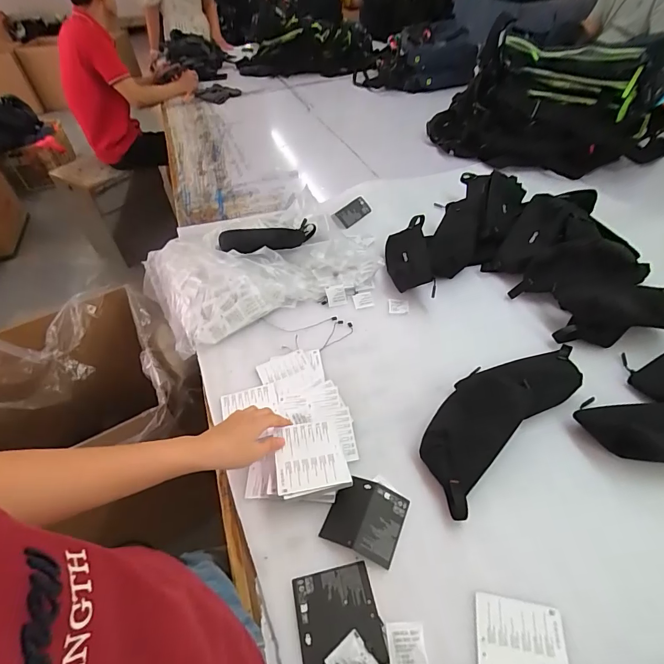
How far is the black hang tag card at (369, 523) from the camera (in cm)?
51.0
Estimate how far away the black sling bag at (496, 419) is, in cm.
59.9
